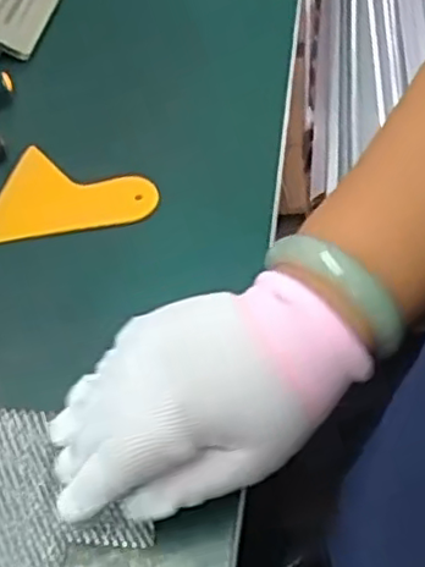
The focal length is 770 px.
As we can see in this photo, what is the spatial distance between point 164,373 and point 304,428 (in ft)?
0.209

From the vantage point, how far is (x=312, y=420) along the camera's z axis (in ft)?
1.064

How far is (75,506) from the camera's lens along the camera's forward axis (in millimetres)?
321

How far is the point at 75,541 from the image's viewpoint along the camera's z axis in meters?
0.343

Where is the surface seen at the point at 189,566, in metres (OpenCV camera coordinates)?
(-0.010, 0.127, 0.335)

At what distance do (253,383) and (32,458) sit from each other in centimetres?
12.4

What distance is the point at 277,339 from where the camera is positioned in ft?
1.072

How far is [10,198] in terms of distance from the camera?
18.35 inches

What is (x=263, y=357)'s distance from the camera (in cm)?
32.3

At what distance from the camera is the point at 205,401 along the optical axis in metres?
0.316

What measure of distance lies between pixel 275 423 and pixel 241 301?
0.060 metres

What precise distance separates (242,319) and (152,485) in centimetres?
8.2

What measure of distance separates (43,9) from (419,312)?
0.399 metres

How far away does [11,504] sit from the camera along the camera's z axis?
356 mm

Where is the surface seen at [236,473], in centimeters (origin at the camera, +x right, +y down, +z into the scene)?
(1.0, 8.0, 32.0)

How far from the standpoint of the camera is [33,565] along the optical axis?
0.337 meters

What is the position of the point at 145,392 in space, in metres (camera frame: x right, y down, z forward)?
(-0.029, 0.048, 0.326)
